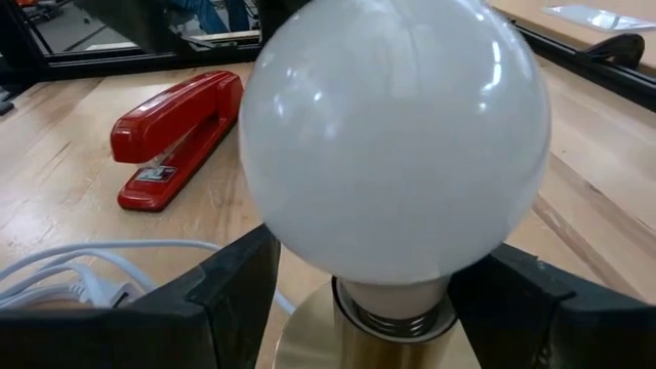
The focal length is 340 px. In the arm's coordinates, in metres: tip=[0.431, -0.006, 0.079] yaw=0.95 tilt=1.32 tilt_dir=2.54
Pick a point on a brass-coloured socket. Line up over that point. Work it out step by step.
Brass-coloured socket: pixel (353, 343)
Where the gripper would land: below the image
Gap right in the image ≈ -0.004 m
Gap up in the image ≈ -0.026 m (as if seen from straight overhead; perspective puts the point's pixel above the landing spot)
Image right, in the arm's axes = (cos(yaw), sin(yaw)) = (cos(0.95), sin(0.95)) = (0.582, 0.813)
Image up, in the arm's axes = (-sin(yaw), cos(yaw)) = (-0.813, 0.582)
Move = gap right * image right + gap up * image up = -0.004 * (0.582, 0.813) + (-0.026) * (-0.813, 0.582) = (0.019, -0.018) m
New position = tip + move = (0.431, -0.006) + (0.019, -0.018) = (0.450, -0.024) m
Length of the move = sqrt(0.019^2 + (-0.018)^2) = 0.026 m
Lined up already (within 0.02 m)? 0.026 >= 0.02, so no
